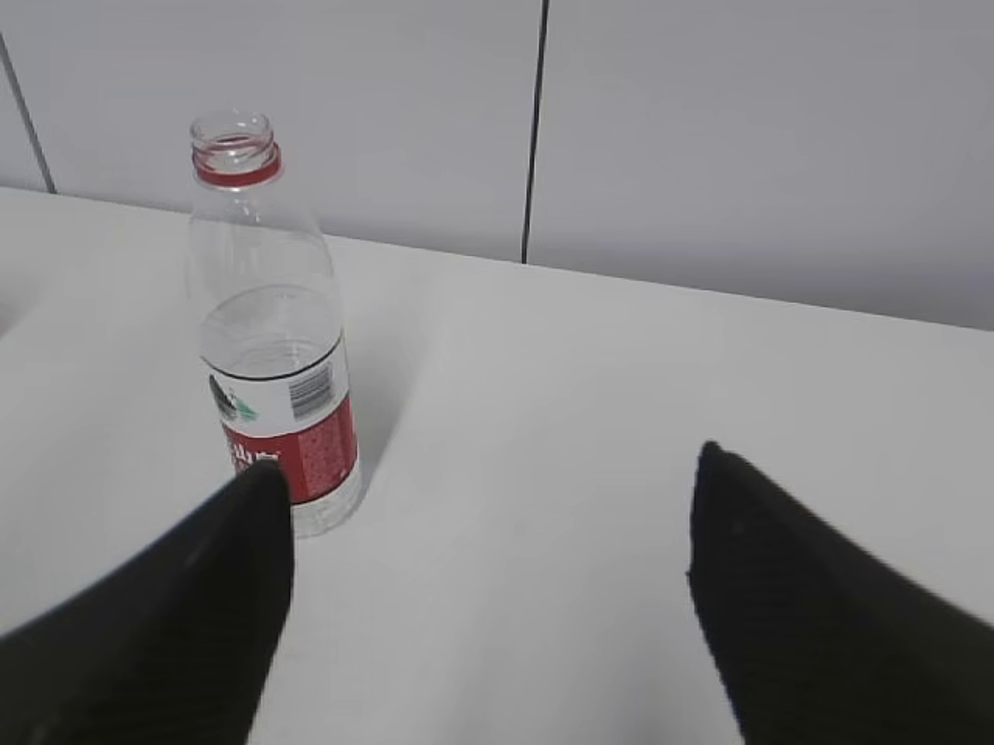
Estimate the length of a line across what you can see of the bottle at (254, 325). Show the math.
True size ≈ 6.0 cm
Endpoints: (198, 337), (340, 309)
Size in the image = √((340 - 198)² + (337 - 309)²) = 145 px
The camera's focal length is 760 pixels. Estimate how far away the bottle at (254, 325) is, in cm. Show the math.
Depth = focal length · true size / size in the image = 760 · 6.0 / 145 = 31.4 cm
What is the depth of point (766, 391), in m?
0.52
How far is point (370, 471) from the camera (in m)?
0.45
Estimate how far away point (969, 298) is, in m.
0.59
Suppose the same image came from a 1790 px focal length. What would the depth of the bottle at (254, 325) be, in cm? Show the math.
Depth = focal length · true size / size in the image = 1790 · 6.0 / 145 = 74.1 cm
